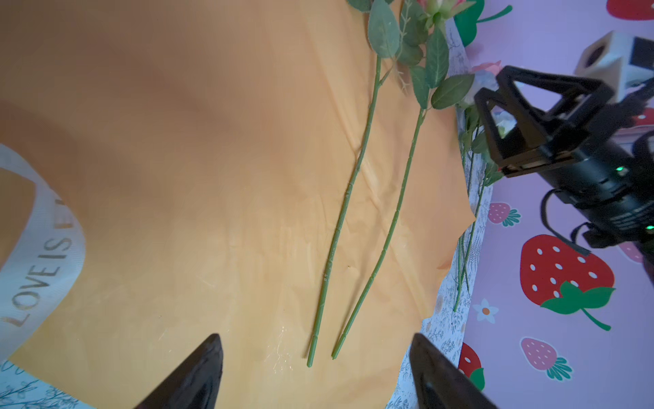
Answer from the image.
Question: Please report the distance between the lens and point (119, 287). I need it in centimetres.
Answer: 14.0 centimetres.

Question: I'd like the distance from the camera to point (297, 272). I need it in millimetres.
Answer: The depth is 230 millimetres.

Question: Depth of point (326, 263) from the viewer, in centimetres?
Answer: Looks like 25.5 centimetres.

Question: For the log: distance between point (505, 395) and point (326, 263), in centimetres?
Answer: Best guess: 70.0 centimetres.

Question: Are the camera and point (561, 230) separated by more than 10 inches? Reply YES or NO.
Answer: YES.

